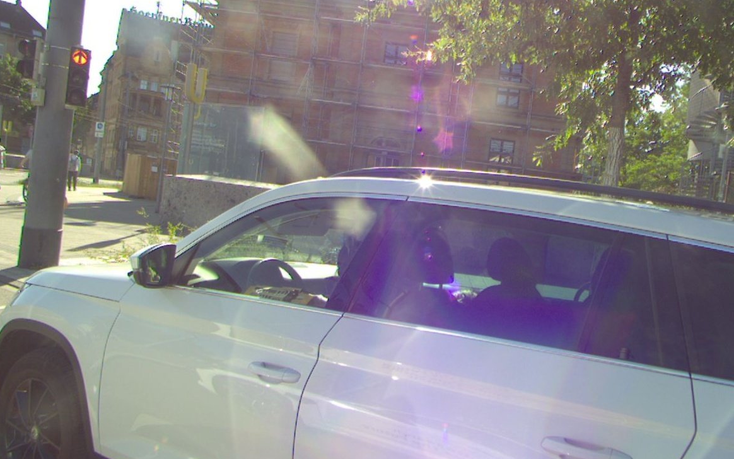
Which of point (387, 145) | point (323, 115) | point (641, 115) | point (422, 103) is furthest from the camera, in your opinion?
point (387, 145)

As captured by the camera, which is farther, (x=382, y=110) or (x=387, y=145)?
(x=387, y=145)

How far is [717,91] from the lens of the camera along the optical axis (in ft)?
15.4

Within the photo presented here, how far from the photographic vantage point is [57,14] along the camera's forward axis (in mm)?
9271

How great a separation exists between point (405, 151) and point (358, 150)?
2701 mm

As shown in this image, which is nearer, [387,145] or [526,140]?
[526,140]

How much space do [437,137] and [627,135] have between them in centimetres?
2793

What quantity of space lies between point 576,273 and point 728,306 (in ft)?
1.51

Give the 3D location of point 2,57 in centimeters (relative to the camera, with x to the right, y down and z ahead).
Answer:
(-4498, -2068, 8171)

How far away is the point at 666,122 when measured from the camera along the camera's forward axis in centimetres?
513

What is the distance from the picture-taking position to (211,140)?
25.3 meters

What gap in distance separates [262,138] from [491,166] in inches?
510

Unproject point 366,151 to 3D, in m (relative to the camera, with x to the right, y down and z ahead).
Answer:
(0.01, -3.93, 32.71)

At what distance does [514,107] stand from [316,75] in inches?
424

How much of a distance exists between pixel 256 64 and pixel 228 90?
2231 millimetres

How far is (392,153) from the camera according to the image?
105 ft

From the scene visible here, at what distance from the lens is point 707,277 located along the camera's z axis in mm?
1593

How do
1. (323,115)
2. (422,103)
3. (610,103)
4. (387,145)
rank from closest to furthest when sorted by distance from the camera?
(610,103)
(422,103)
(323,115)
(387,145)

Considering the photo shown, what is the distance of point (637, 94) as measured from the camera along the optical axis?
5.17 metres

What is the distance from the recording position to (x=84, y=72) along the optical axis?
9.32 m

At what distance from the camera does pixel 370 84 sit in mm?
32654

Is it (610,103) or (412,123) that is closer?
(610,103)

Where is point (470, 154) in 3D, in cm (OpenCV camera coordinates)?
(553, -390, 3286)
